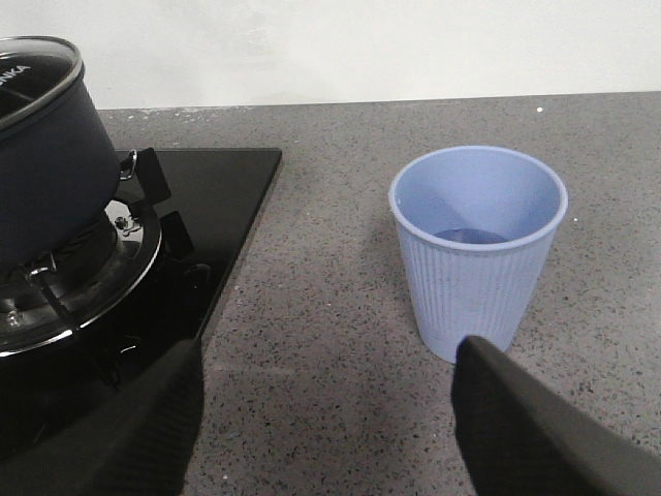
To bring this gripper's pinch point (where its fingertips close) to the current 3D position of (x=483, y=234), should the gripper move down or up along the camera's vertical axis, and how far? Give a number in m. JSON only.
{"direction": "up", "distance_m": 0.034}

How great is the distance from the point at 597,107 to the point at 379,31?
218mm

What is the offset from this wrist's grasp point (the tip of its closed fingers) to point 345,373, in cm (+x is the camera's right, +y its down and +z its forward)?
(0.6, 4.9, 18.2)

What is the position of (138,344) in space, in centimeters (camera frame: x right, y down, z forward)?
(-12.6, 6.9, 32.7)

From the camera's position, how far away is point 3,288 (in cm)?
33.3

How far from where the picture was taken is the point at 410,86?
1.763ft

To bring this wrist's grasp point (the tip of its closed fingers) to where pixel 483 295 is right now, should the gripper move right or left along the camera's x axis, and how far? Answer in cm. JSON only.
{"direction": "right", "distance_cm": 6.9}

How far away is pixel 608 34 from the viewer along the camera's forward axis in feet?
1.565

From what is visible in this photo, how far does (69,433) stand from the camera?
0.076 metres

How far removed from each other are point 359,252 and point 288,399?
0.124 m

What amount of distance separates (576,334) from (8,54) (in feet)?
1.275

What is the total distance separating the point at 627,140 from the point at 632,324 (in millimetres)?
204

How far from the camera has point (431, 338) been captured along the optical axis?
0.288 m

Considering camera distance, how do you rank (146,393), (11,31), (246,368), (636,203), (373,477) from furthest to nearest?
(11,31) > (636,203) > (246,368) > (373,477) > (146,393)

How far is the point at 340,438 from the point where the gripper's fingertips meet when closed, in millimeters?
171

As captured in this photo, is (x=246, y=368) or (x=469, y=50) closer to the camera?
(x=246, y=368)

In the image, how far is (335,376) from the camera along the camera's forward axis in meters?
0.299

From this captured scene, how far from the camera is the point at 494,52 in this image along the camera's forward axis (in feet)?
1.644

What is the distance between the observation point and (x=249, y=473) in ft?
0.864

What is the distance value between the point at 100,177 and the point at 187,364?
271 millimetres

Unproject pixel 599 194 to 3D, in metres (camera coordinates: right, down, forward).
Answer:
(0.203, -0.032, 0.390)

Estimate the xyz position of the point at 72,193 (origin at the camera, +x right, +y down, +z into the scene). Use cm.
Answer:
(-15.8, -2.6, 30.9)

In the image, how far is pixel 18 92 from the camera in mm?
279

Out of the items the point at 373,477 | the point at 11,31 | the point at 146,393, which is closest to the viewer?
the point at 146,393

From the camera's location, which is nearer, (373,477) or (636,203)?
(373,477)

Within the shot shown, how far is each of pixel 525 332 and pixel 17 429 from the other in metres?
0.301

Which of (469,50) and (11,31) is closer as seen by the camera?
(469,50)
